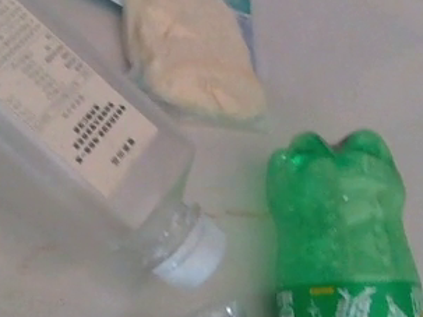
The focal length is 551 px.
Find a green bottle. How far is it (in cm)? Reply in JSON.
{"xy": [345, 263], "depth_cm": 22.1}
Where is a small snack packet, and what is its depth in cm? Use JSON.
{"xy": [192, 31], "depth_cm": 28.1}
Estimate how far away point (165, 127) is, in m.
0.200
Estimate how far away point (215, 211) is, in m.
0.264
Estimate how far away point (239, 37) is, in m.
0.304
